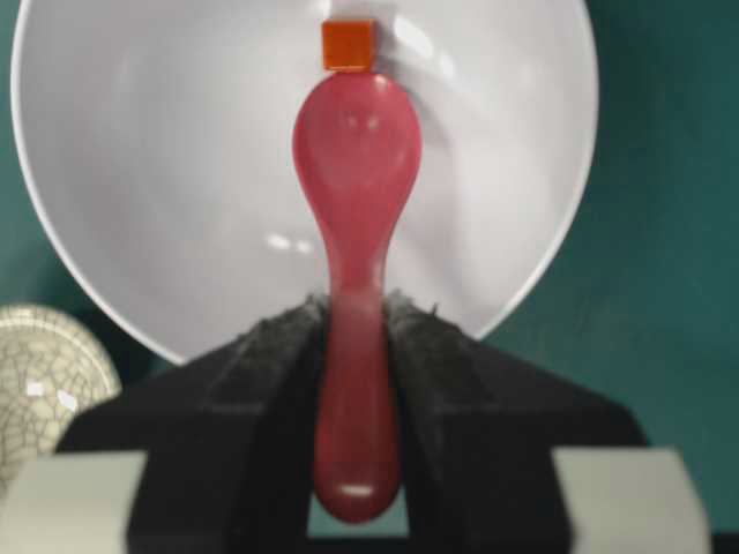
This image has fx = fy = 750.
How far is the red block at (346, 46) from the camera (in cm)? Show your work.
Actual size ≈ 1.7 cm
Edge pixels: (322, 46), (377, 46)
Size in the image = 377 - 322 = 55 px
Depth = focal length × actual size / size in the image = 750 × 1.7 / 55 = 23.2 cm
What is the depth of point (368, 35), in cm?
23.4
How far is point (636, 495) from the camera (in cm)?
7.2
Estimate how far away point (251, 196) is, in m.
0.259
